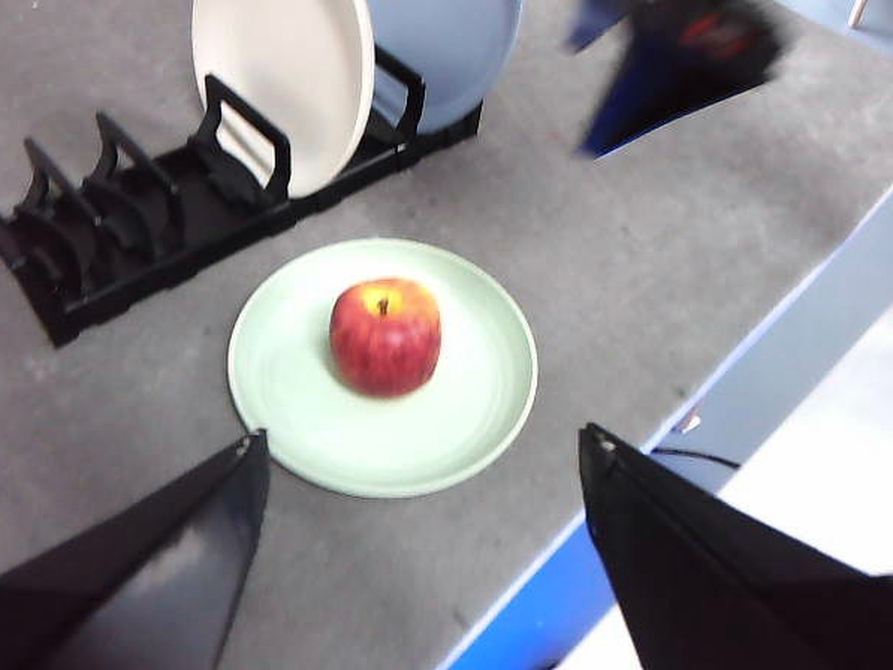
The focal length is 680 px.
Query: For the rack at column 93, row 247 to end up at the apple at column 386, row 319, does it shift right or left?
Options: left | right
Result: right
Query: Quick check: if the gripper pushes 0.59 meters straight ahead, do the fingertips go beyond the apple at column 386, row 319?
Options: Yes | No
Result: Yes
